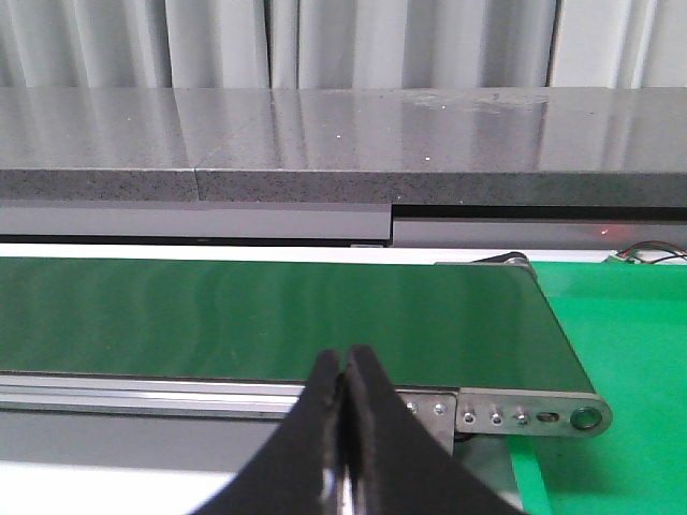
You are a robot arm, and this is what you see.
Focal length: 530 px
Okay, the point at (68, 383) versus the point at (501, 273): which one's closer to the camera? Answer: The point at (68, 383).
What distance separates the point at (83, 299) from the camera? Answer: About 383 millimeters.
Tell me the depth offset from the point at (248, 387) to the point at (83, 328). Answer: About 49 millimeters.
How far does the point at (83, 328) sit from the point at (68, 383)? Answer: About 50 millimeters.
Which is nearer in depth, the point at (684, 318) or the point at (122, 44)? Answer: The point at (684, 318).
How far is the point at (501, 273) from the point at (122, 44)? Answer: About 1062 millimeters.
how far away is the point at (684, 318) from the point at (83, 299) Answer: About 494 millimeters.
